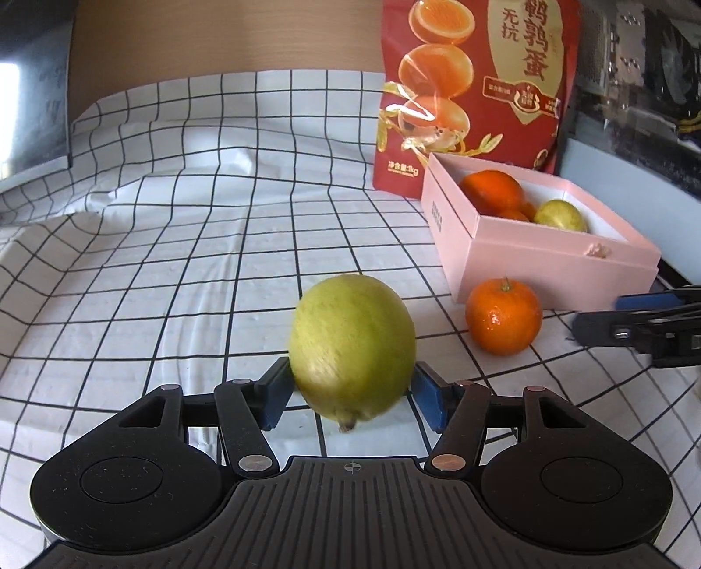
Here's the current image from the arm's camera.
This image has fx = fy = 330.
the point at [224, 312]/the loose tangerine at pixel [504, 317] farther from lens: the point at [224, 312]
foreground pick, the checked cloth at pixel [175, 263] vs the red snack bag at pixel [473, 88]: the checked cloth
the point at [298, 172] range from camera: 37.8 centimeters
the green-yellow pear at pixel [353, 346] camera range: 11.5 centimeters
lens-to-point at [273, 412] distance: 10.2 centimeters
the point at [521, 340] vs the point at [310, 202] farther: the point at [310, 202]
